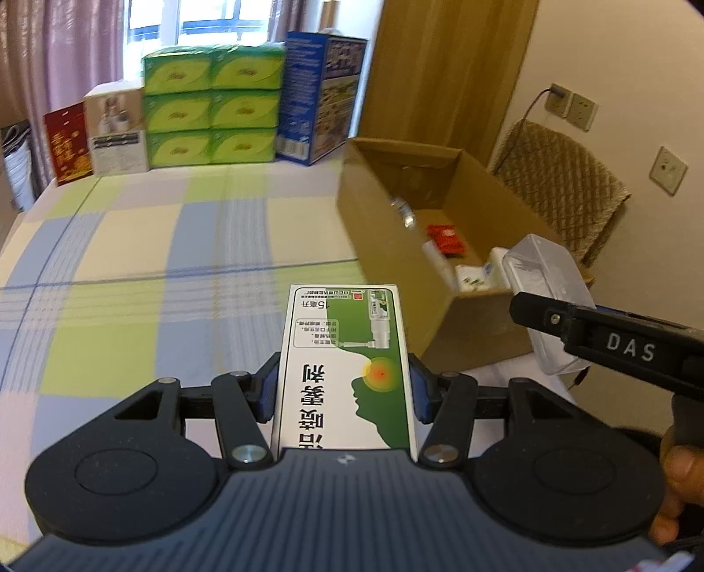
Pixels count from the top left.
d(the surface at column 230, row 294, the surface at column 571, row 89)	963 mm
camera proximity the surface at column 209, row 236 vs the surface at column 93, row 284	the surface at column 93, row 284
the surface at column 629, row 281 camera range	588 mm
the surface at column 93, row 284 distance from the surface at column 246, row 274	216 mm
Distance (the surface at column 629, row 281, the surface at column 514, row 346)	568 mm
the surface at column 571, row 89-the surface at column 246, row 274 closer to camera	the surface at column 246, row 274
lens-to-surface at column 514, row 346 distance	341 mm
